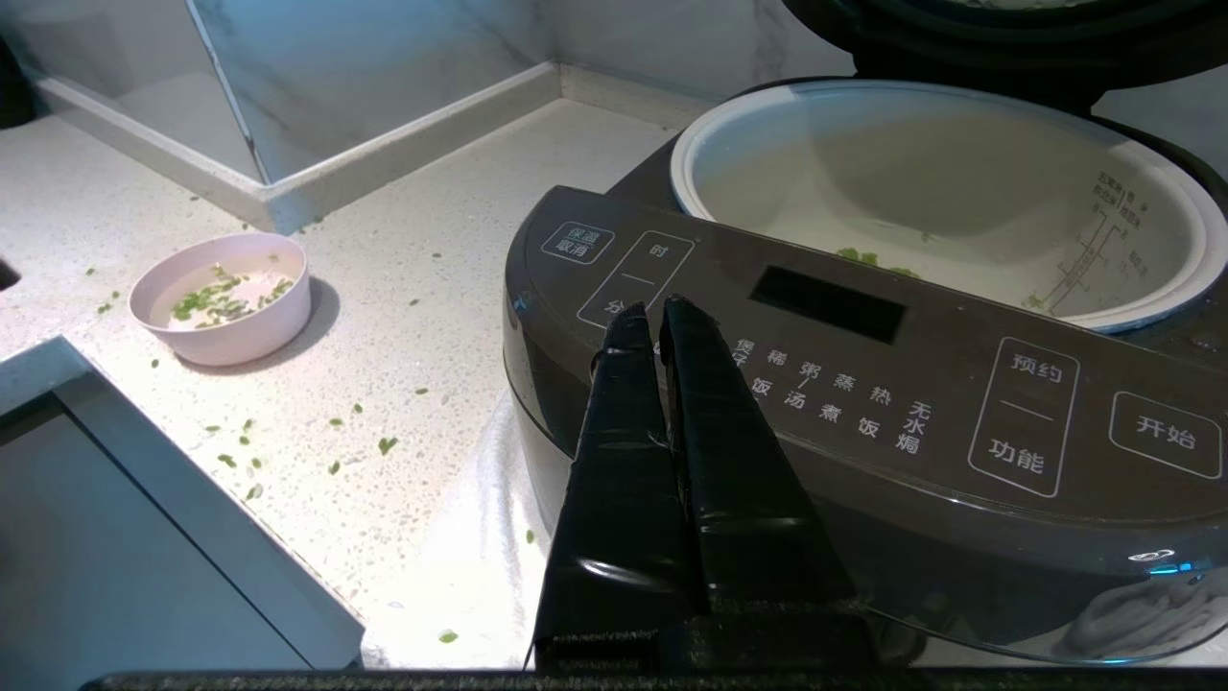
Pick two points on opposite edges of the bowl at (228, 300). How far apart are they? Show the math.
Physical span ≈ 11.8 cm
Endpoints: (133, 316), (309, 287)
Span in pixels = √((309 - 133)² + (316 - 287)²) = 178 px
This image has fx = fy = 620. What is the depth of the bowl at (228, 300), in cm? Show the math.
Depth = focal length · physical span / span in pixels = 620 · 11.8 / 178 = 41.1 cm
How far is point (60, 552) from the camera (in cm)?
54.6
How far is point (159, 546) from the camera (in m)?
0.609
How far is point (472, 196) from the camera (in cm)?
54.0
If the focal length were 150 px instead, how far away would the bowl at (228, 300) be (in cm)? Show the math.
Depth = focal length · physical span / span in pixels = 150 · 11.8 / 178 = 9.9 cm
